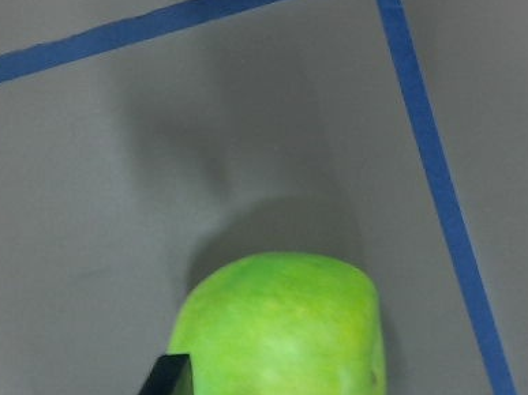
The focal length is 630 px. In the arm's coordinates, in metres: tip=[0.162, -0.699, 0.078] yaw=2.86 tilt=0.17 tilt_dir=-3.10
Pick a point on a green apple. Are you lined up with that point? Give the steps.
Green apple: at (279, 330)
Where the gripper would land: (352, 312)
Gap right in the image: about -0.023 m
Gap up in the image: about -0.002 m
Image right, in the arm's axes = (cos(yaw), sin(yaw)) = (cos(2.86), sin(2.86)) = (-0.961, 0.278)
Image up, in the arm's axes = (-sin(yaw), cos(yaw)) = (-0.278, -0.961)
Move = gap right * image right + gap up * image up = -0.023 * (-0.961, 0.278) + (-0.002) * (-0.278, -0.961) = (0.023, -0.004) m
New position = tip + move = (0.162, -0.699) + (0.023, -0.004) = (0.185, -0.703) m
Length of the move = sqrt(0.023^2 + (-0.004)^2) = 0.023 m
Lined up (within 0.02 m)? 0.023 >= 0.02, so no
